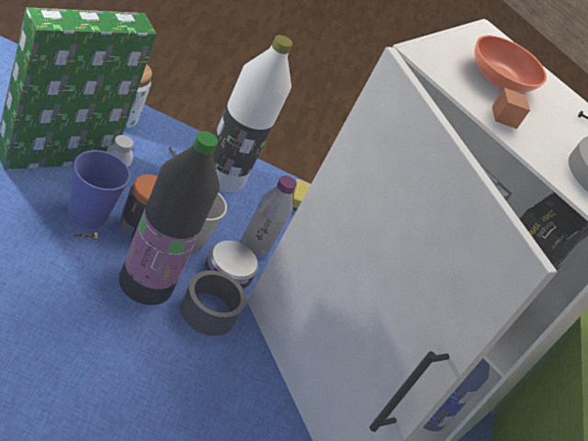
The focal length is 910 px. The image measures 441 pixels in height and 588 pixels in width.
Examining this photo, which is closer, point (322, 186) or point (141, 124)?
point (322, 186)

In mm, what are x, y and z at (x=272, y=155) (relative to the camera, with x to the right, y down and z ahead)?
(-72, -216, 3035)

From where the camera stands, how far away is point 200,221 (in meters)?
1.303

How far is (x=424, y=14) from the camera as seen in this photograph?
4.211 metres

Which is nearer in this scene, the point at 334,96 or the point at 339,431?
the point at 339,431

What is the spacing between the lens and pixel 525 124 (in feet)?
3.775

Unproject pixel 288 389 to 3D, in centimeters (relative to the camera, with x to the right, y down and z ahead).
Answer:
(-0.8, 25.8, 139.1)

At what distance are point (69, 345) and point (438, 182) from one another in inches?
22.95

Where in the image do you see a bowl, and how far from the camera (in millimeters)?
(508, 64), 1233 millimeters

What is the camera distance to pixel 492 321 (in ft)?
3.346

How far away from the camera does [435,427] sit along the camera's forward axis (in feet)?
4.703

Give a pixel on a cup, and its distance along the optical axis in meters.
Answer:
(93, 199), 1.411 meters

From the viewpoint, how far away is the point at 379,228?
1183mm

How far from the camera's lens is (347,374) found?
49.59 inches

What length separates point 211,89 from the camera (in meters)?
3.164

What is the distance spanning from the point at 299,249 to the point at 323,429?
0.864 ft

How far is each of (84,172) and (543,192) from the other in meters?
0.716

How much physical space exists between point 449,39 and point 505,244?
1.191 feet

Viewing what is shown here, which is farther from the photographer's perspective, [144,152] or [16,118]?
[144,152]
